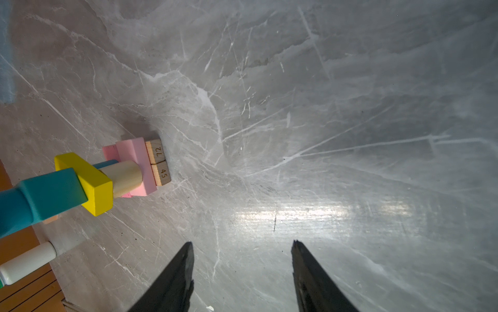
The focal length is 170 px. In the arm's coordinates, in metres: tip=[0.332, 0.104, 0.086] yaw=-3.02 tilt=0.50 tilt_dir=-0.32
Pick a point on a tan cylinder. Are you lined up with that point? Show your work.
Tan cylinder: pixel (123, 172)
Spot straight below the gripper: (276, 191)
Offset right in the image ≈ -0.141 m
Offset up in the image ≈ 0.010 m
Image right, in the arm's axes = (cos(yaw), sin(yaw)) = (cos(-3.02), sin(-3.02)) = (-0.993, -0.121)
Image up, in the arm's axes = (-sin(yaw), cos(yaw)) = (0.121, -0.993)
Move = offset right * image right + offset up * image up = -0.141 * (-0.993, -0.121) + 0.010 * (0.121, -0.993) = (0.141, 0.007) m
New position = tip + move = (0.332, 0.104) + (0.141, 0.007) = (0.473, 0.111) m
Length of the move = sqrt(0.141^2 + 0.007^2) = 0.141 m
Lined up (within 0.02 m)? 0.141 >= 0.02, so no
